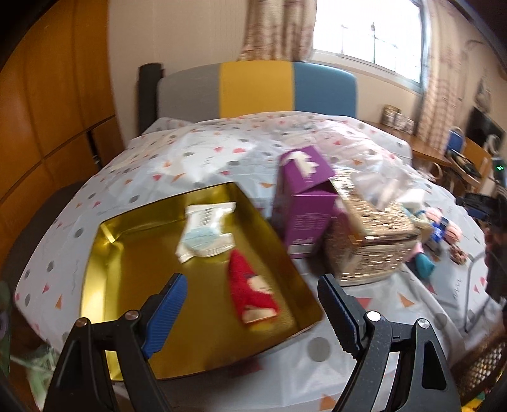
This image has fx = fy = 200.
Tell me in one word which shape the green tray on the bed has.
Gold

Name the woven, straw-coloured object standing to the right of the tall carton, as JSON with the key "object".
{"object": "basket"}

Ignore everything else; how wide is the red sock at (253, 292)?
0.044 m

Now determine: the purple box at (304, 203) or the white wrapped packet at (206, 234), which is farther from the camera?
the white wrapped packet

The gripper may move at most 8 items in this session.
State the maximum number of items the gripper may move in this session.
The gripper may move at most 8 items.

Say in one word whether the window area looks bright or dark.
Bright

